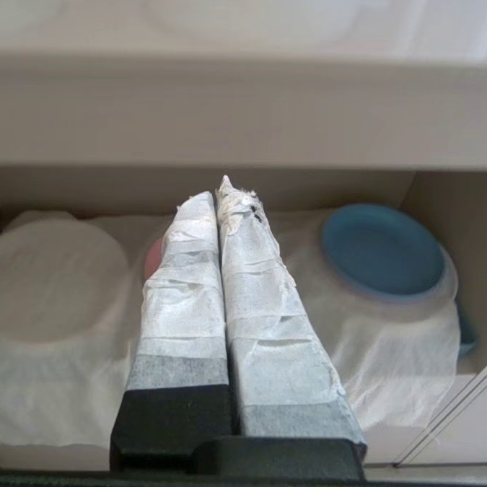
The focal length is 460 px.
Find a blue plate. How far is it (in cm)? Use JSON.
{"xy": [382, 251], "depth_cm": 75.1}
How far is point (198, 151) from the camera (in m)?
0.379
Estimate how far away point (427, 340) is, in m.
0.667
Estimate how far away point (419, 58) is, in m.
0.335
